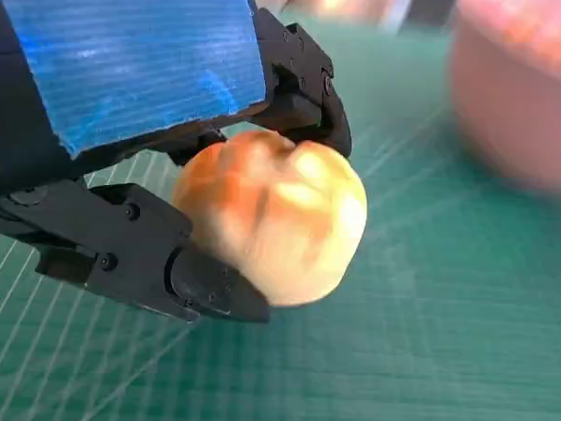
Looking at this photo, is the spot at [515, 213] or the blue tape at [135, 58] farther from where the picture was taken? spot at [515, 213]
What's the depth to the spot at [494, 243]? Use meters. Leave out the unit. 0.223
How do the spot at [144, 233] and the spot at [255, 397] compare, which is closer to the camera? spot at [144, 233]
Distance from camera: which is greater, the spot at [85, 348] or the spot at [446, 143]? spot at [446, 143]
How much distance lies between the blue tape at [135, 58] and the spot at [494, 243], point to point? Use meters. Leave out the unit. 0.229
How far does the camera sit from the spot at [431, 65]? Use meters. Leave out the unit. 0.380
Not the pixel distance, the real one: how far is the spot at [431, 65] from the spot at [144, 233]? Use meters. Leave out the unit. 0.384
